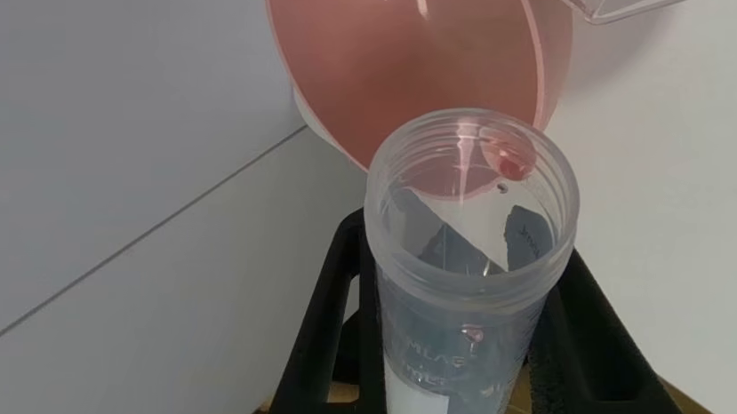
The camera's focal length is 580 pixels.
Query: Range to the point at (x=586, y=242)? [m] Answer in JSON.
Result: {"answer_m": 0.335}
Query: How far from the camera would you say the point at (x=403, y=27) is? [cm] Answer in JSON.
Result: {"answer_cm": 31.4}
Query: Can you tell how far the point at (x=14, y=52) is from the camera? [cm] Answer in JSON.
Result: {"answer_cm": 27.6}
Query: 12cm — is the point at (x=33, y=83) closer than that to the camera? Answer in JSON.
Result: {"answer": false}
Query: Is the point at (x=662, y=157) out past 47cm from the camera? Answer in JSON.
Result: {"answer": false}
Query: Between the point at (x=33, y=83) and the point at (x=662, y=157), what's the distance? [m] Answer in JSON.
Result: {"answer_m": 0.308}
